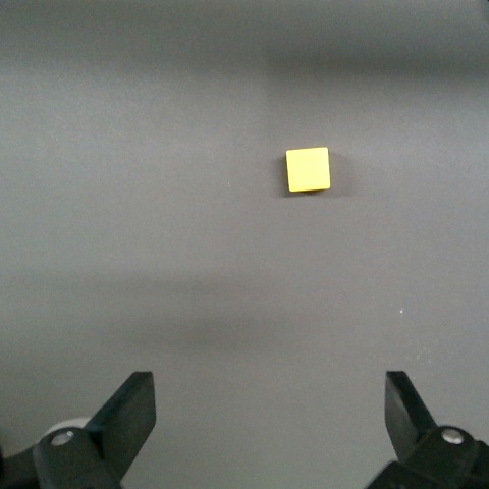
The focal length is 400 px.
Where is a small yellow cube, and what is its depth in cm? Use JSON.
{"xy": [309, 168], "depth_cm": 47.8}
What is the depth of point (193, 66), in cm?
51.0
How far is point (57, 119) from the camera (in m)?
0.530
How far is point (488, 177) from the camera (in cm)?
51.6
